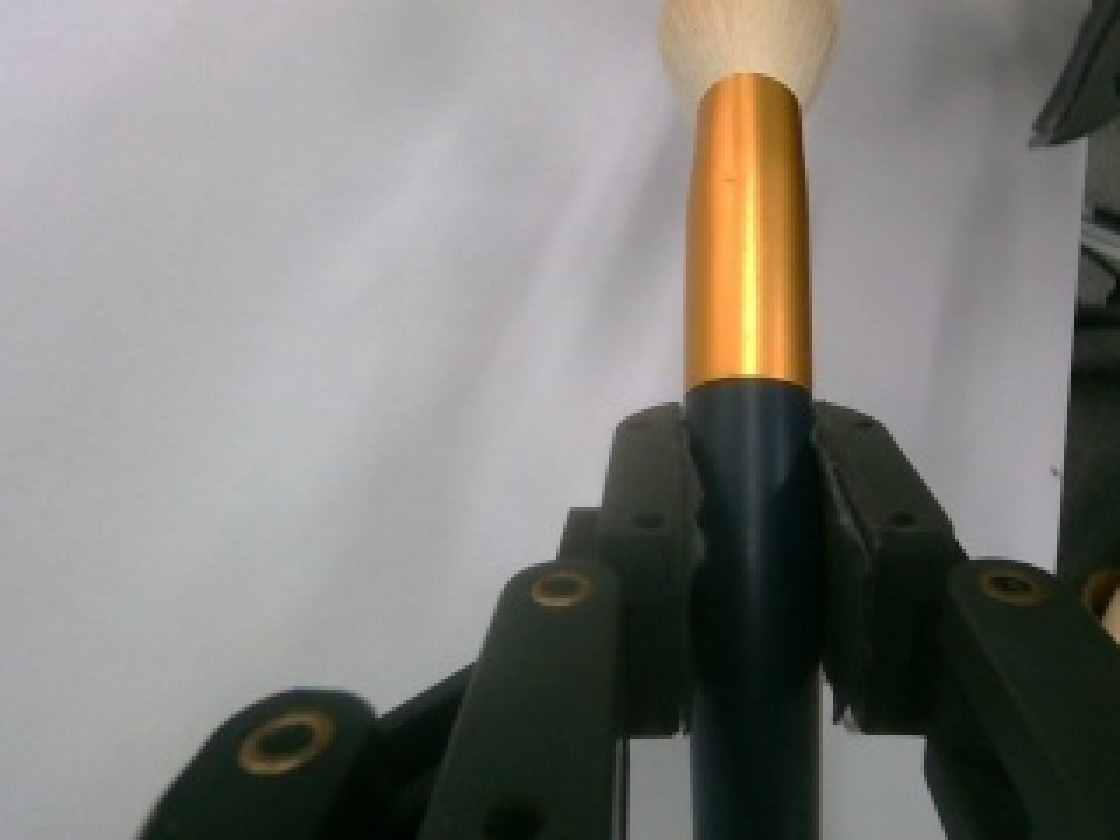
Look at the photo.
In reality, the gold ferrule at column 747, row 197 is 1.4 centimetres wide.
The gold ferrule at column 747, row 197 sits 9.1 centimetres from the camera.
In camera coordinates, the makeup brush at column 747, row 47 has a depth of 9.8 centimetres.
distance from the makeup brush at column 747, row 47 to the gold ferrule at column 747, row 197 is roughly 2.3 centimetres
